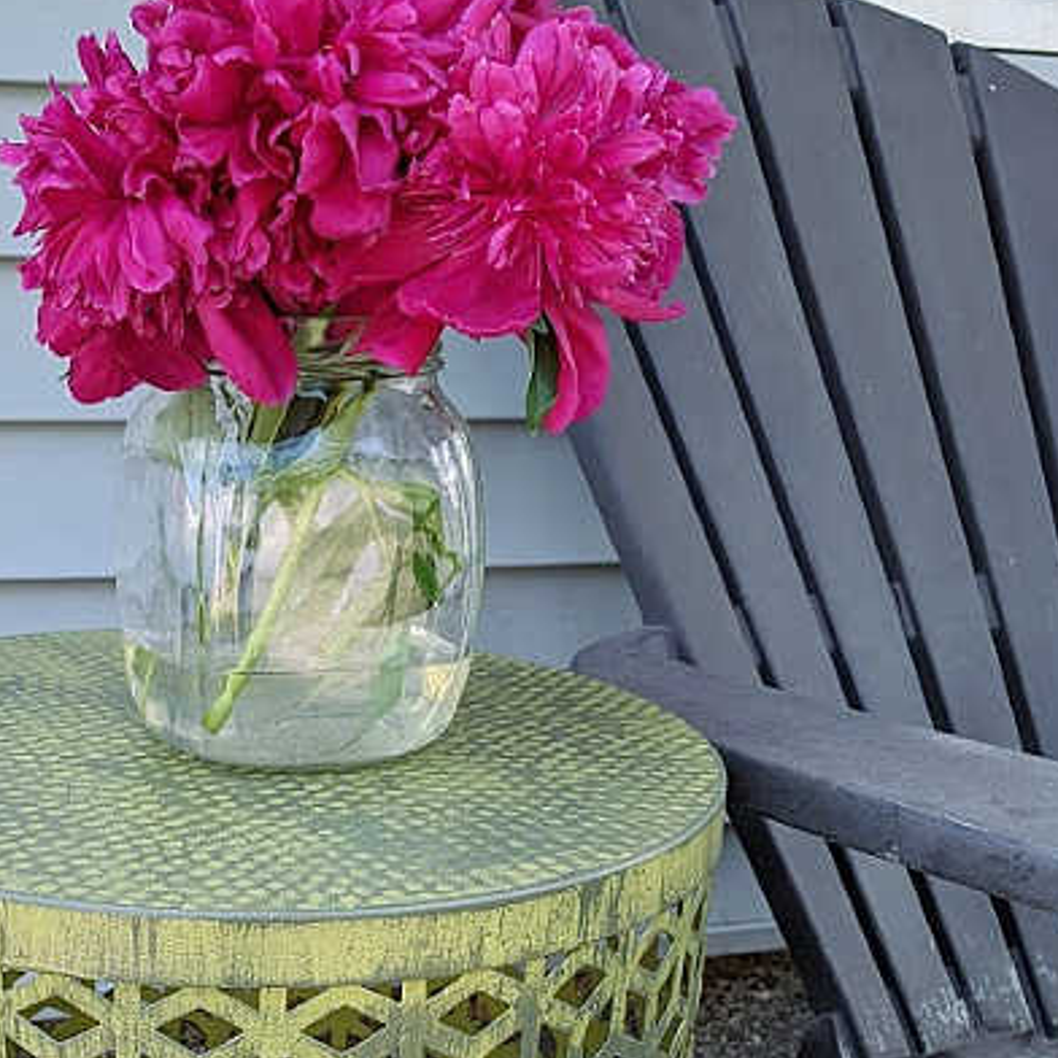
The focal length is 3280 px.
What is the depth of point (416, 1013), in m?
1.15
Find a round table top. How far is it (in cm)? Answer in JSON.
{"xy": [203, 827], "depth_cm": 121.5}
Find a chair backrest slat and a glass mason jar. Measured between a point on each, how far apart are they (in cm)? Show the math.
Chair backrest slat: pixel (894, 452), depth ≈ 166.3 cm
Glass mason jar: pixel (300, 562), depth ≈ 123.2 cm
Gap across the image ≈ 32.5 cm
Depth gap = 166.3 - 123.2 = 43.1 cm
Straight-line distance = sqrt(gap across the image^2 + depth gap^2) = sqrt(32.5^2 + 43.1^2) = 54.0 cm
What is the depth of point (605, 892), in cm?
118.3
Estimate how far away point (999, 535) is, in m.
1.69
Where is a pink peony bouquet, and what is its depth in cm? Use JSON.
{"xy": [357, 155], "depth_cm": 113.4}
